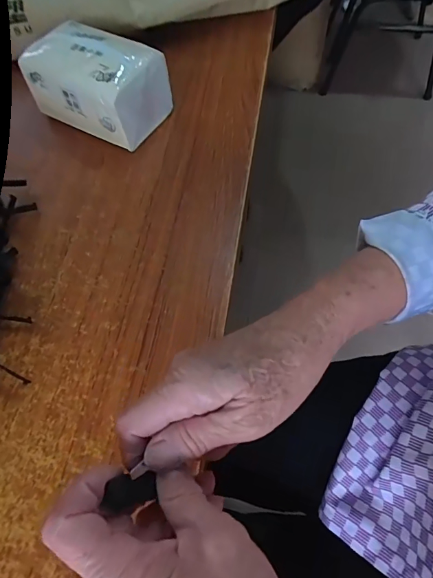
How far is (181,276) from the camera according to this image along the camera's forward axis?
0.358 meters

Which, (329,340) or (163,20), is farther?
(163,20)

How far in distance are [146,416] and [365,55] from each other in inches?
55.80

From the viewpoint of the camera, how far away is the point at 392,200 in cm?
173.7

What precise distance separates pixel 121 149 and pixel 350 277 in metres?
0.303

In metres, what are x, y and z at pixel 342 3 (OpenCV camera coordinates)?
(0.481, -1.086, 1.516)

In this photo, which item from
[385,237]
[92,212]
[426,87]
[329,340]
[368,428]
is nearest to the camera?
[329,340]

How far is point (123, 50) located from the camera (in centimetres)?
40.0

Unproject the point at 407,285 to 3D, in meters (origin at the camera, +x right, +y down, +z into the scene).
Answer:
(0.121, -0.002, 0.251)

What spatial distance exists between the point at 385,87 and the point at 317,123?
0.810 ft

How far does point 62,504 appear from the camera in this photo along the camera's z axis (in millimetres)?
183

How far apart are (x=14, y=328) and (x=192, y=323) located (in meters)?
0.153

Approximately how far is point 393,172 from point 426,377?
4.877ft

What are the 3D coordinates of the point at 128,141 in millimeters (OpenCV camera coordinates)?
(-93, -156, 422)

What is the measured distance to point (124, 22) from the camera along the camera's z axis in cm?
50.9

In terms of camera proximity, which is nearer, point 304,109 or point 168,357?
point 168,357

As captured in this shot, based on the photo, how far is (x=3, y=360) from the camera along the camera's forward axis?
0.325 meters

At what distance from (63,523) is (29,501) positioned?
0.413 feet

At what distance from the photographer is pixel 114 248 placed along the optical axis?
376 mm

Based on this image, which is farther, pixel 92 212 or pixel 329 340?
pixel 92 212

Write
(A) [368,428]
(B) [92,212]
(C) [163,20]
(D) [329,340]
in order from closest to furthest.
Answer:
(D) [329,340] < (A) [368,428] < (B) [92,212] < (C) [163,20]

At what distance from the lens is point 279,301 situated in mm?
1037

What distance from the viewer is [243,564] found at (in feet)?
0.562
